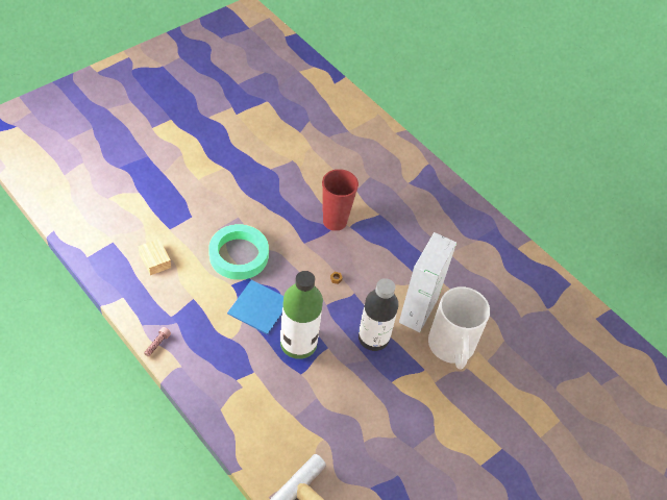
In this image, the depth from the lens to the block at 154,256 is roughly 1.54 meters.
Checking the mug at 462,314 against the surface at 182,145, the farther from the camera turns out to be the surface at 182,145.
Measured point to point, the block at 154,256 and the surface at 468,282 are 0.57 meters apart.
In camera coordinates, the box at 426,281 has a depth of 1.41 meters.
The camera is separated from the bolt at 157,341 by 1.45 meters.
